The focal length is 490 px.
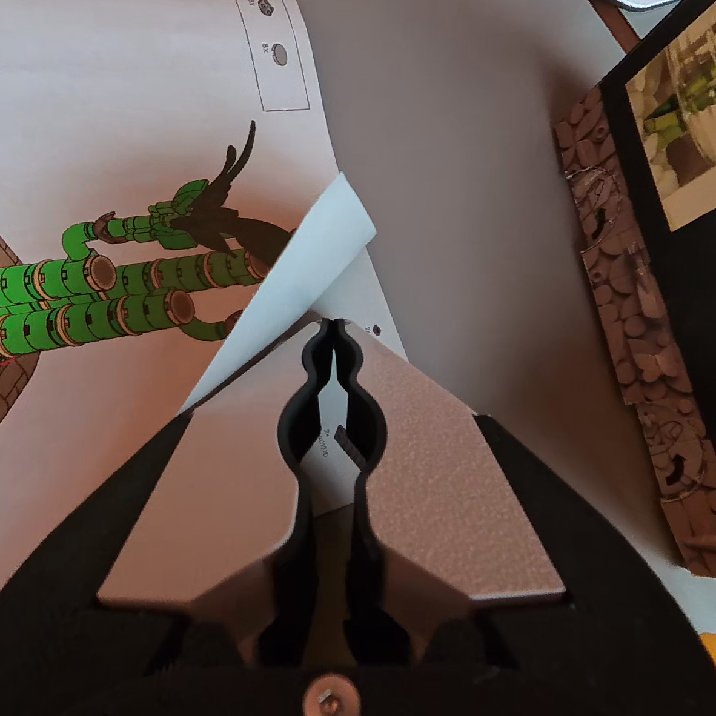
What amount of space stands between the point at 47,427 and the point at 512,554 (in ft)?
0.375

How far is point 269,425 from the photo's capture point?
0.093 m

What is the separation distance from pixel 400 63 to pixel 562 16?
0.112 meters

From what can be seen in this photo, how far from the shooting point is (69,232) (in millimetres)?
138

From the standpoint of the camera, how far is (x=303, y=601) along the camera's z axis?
13.1 cm

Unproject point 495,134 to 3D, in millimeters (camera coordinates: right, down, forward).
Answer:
(57, -95, 213)

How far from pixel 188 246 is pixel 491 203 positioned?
12.0cm

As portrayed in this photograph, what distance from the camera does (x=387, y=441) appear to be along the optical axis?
90 mm

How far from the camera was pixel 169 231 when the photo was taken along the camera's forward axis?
0.487ft

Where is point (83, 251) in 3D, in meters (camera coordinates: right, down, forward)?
(-0.079, -0.031, 0.138)

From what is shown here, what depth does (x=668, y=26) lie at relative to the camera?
17.9cm

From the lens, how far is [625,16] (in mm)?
277

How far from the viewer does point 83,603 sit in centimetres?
6.2

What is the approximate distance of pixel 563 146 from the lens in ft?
0.719

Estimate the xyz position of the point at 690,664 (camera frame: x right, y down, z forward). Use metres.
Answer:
(0.039, 0.036, 0.058)
